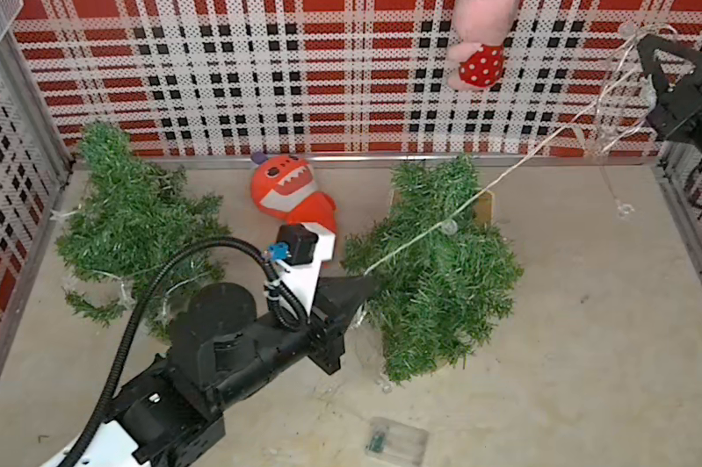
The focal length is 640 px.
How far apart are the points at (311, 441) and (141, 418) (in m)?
0.416
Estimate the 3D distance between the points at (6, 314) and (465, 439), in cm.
77.1
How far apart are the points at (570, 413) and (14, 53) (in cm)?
103.9
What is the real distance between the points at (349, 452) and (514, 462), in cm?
22.5
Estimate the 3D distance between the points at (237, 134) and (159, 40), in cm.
24.6
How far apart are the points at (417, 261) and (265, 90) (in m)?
0.541
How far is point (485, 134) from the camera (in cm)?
127.3
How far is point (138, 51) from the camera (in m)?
1.093
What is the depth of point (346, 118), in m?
1.237
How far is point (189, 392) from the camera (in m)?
0.569
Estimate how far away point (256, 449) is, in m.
0.884
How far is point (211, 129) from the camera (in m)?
1.245
